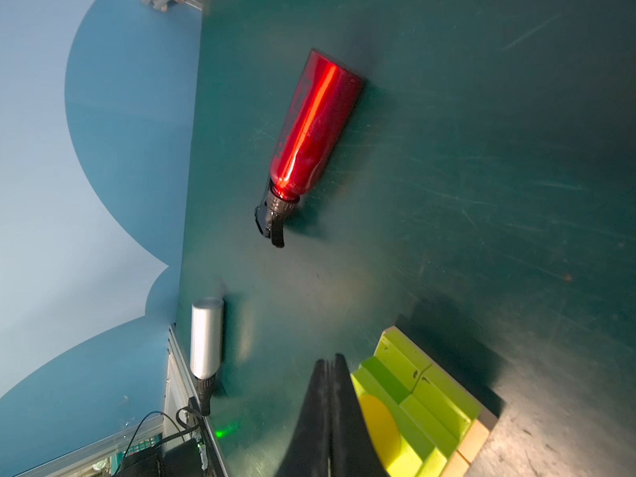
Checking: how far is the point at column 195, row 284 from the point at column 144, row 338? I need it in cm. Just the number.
27.5
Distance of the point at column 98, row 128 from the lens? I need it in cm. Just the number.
50.1
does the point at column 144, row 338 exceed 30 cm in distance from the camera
yes
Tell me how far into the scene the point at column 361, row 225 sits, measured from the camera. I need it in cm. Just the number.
22.2
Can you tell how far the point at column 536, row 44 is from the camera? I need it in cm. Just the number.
12.8
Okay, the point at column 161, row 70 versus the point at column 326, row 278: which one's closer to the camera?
point at column 326, row 278
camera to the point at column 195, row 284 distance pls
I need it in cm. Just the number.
57.1
